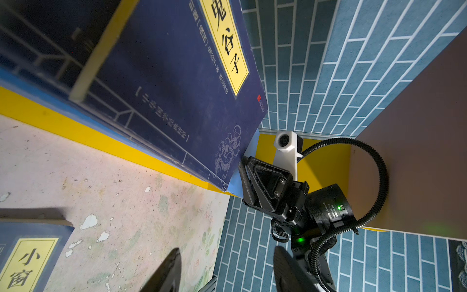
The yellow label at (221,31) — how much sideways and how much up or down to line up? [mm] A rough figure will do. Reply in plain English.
You'd go 3 mm to the left and 114 mm up.
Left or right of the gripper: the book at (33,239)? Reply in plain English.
The book at (33,239)? left.
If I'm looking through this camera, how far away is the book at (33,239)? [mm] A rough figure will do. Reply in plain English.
Around 167 mm.
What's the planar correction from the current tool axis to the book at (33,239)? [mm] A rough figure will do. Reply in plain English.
The sideways and vertical offset from the gripper's axis to the book at (33,239) is 197 mm to the left and 55 mm down.
